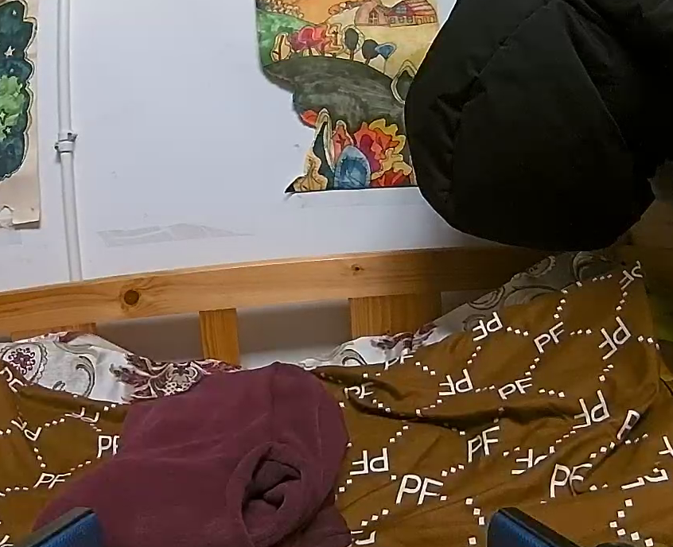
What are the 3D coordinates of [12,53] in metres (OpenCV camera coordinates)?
(-0.468, -0.348, 0.752)

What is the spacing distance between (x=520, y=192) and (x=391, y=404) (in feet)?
0.749

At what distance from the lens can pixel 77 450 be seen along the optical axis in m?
0.538

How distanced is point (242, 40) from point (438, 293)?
0.442 m

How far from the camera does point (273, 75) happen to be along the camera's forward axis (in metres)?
0.798

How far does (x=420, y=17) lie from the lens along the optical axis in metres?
0.813

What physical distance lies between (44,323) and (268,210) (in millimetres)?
337

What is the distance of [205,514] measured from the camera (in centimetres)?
34.5

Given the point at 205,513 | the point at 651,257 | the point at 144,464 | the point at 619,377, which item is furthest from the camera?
the point at 651,257

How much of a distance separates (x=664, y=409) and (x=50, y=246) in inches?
30.37

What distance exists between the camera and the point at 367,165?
0.819m

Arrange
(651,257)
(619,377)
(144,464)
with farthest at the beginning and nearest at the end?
(651,257) > (619,377) > (144,464)

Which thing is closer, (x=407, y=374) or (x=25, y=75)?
(x=407, y=374)

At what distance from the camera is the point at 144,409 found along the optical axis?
56.6cm

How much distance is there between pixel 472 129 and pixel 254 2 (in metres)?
0.443

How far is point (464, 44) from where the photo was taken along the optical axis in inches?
20.55

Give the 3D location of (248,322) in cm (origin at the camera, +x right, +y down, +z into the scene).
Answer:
(-11.3, 6.2, 76.0)

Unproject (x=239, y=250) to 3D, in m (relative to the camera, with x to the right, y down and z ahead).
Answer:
(-0.132, -0.033, 0.805)

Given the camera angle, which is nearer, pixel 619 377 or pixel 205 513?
pixel 205 513

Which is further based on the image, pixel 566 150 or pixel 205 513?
pixel 566 150

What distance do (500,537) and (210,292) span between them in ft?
2.131

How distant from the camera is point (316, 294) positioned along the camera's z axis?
0.751 m

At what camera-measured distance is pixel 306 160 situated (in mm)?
810
